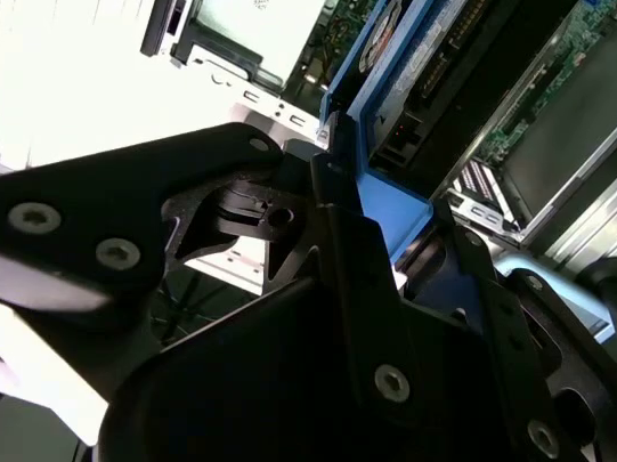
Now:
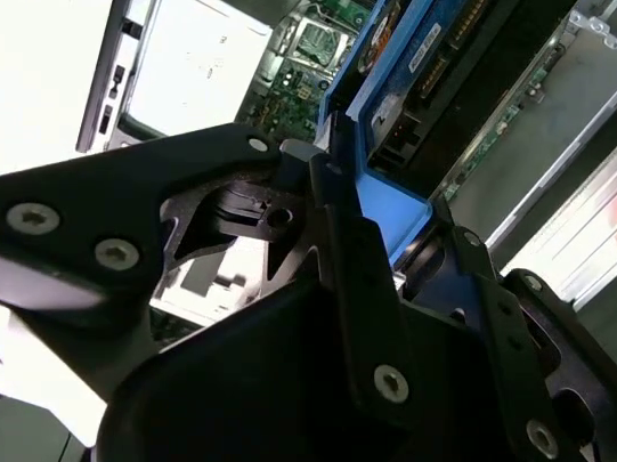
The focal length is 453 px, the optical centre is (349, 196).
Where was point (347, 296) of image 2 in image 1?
on the gripper
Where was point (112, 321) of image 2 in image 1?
on the gripper
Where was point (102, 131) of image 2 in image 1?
[171, 31]
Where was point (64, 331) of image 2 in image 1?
on the gripper
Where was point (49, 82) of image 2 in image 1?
out of view
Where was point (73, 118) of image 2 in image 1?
[140, 15]
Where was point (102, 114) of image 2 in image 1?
[172, 9]
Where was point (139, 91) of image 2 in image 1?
out of view
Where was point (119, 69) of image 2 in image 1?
out of view
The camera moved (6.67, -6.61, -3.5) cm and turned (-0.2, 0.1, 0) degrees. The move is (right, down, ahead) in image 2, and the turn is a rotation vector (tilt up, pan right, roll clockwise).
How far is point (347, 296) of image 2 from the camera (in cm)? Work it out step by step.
Same point in image 1: it moves with the camera, so can't triangulate
Depth ≈ 7.7 cm
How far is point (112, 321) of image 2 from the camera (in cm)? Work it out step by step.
Same point in image 1: it moves with the camera, so can't triangulate
Depth ≈ 6.5 cm
